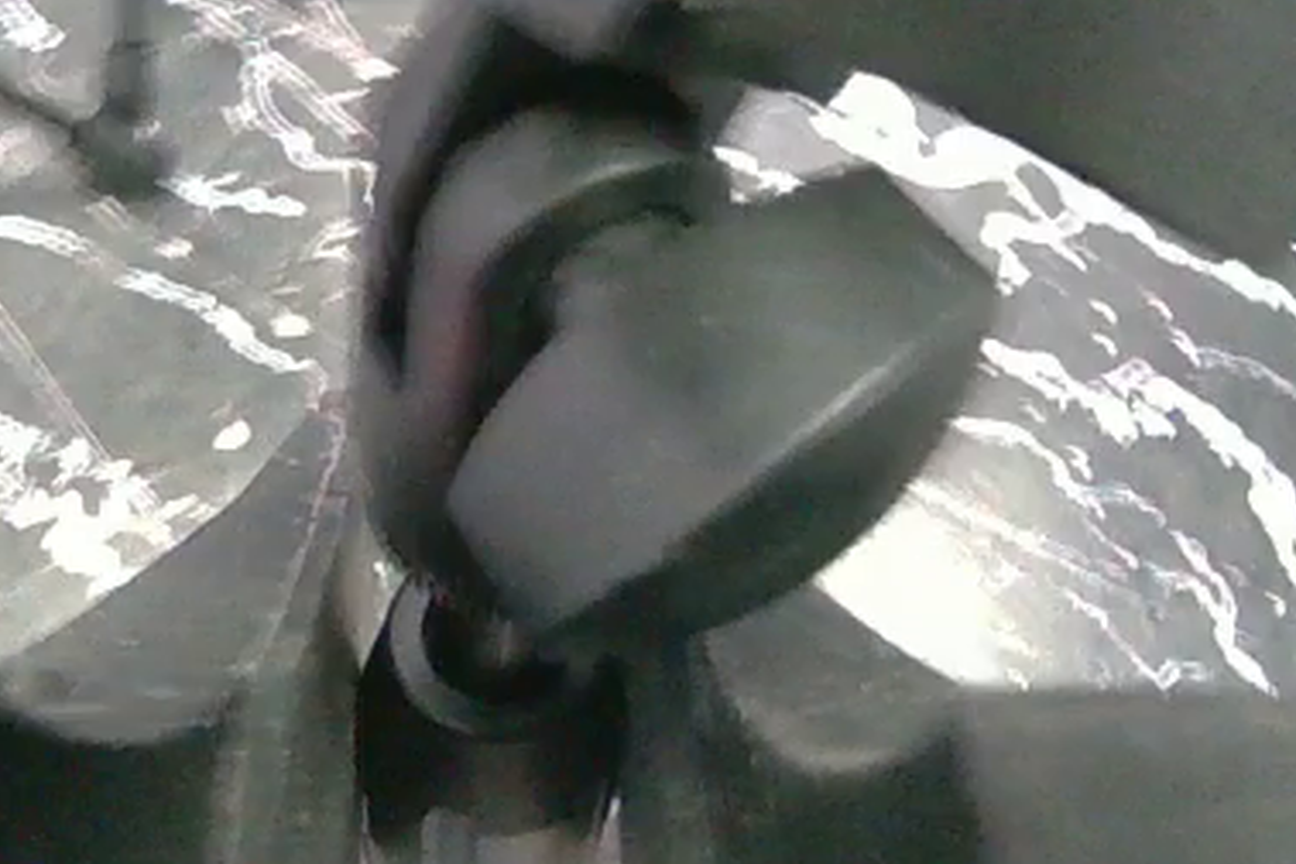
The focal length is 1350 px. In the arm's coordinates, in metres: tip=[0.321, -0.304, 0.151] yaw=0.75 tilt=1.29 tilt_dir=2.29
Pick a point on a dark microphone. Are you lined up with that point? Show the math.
Dark microphone: at (642, 361)
Spot straight below the gripper: (496, 432)
Offset right in the image ≈ -0.001 m
Offset up in the image ≈ -0.021 m (measured in the arm's xy plane; from this camera angle, the point appears above the landing spot)
Image right, in the arm's axes = (cos(yaw), sin(yaw)) = (cos(0.75), sin(0.75)) = (0.732, 0.682)
Image up, in the arm's axes = (-sin(yaw), cos(yaw)) = (-0.682, 0.732)
Move = offset right × image right + offset up × image up = -0.001 × (0.732, 0.682) + (-0.021) × (-0.682, 0.732) = (0.014, -0.016) m
New position = tip + move = (0.321, -0.304) + (0.014, -0.016) = (0.335, -0.320) m
Length of the move = √(0.014² + (-0.016)²) = 0.021 m
Lined up (within 0.02 m)? 0.021 ≥ 0.02, so no
